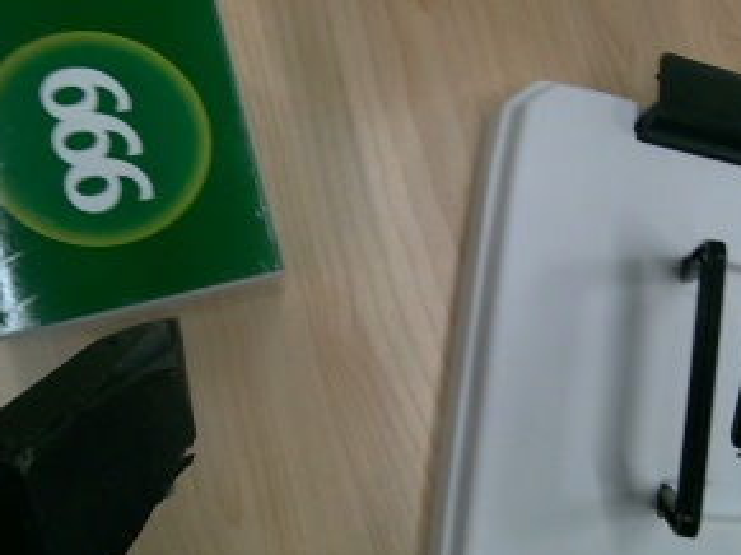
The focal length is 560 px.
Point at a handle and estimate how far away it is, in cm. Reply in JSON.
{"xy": [704, 263], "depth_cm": 19.7}
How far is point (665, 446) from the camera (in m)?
0.230
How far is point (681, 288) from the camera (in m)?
0.233
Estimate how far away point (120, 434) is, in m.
0.069
